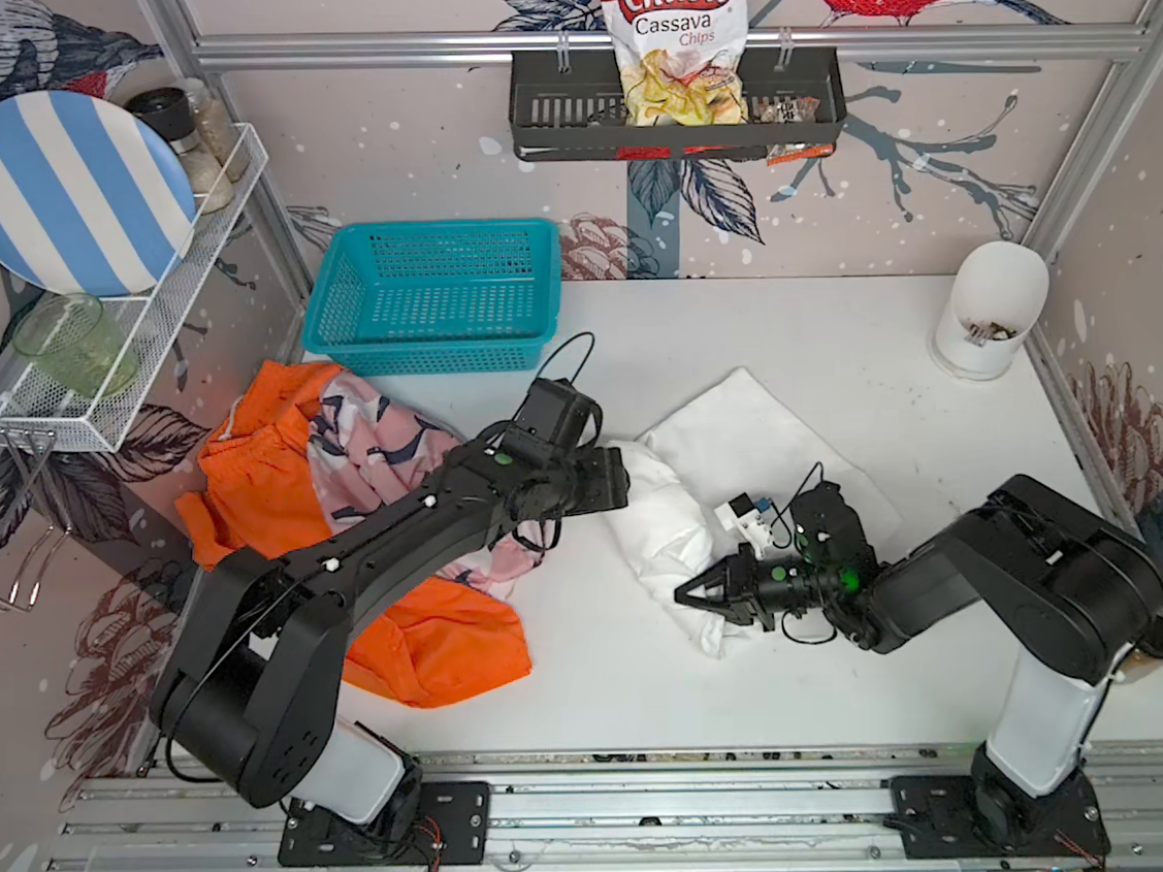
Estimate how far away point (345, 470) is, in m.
0.96
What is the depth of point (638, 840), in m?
0.74
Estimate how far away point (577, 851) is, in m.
0.74
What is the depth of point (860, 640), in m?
0.73
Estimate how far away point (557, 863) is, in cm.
73.8
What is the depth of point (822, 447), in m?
1.03
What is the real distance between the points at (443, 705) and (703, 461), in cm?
43.6
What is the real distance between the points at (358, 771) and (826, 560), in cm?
46.9
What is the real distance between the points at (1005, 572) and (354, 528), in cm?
45.3
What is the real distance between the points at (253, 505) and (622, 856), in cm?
59.6
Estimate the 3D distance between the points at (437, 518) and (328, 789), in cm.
21.5
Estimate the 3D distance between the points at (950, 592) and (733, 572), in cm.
27.5
